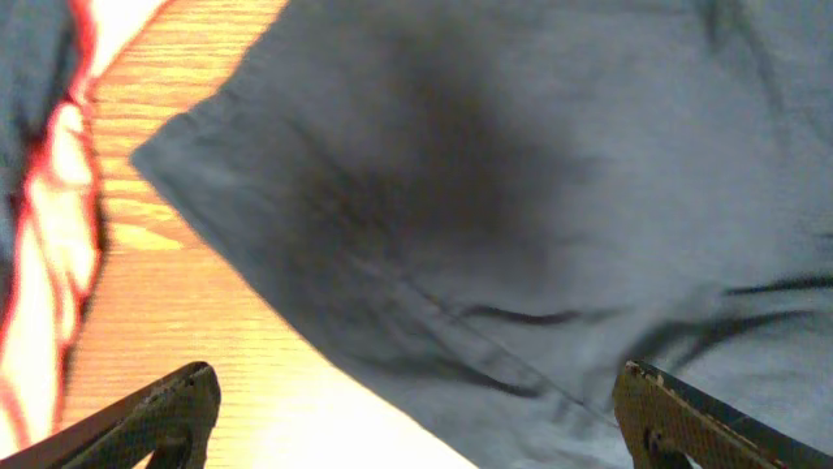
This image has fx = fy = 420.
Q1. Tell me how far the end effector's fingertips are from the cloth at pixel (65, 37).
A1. Estimated at 8.9 in.

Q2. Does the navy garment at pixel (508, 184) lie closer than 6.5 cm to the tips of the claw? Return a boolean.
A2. false

